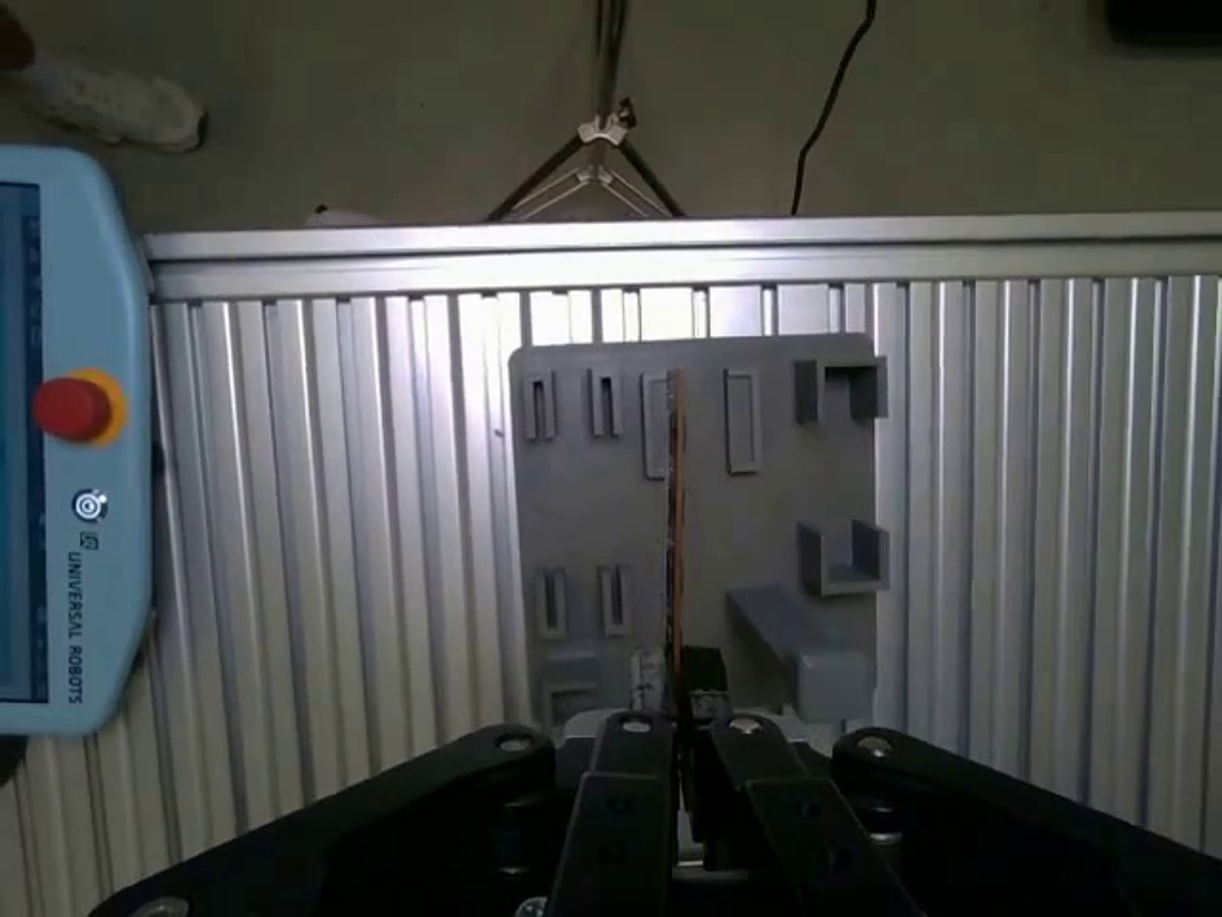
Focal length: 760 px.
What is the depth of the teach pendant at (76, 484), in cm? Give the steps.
True size ≈ 29.2 cm
Edges: (76, 151), (76, 736)
Size in the image = 736 - 151 = 585 px
Depth = focal length × true size / size in the image = 760 × 29.2 / 585 = 37.9 cm
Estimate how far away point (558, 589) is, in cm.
41.6
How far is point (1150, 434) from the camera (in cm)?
45.2
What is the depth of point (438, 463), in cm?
42.4
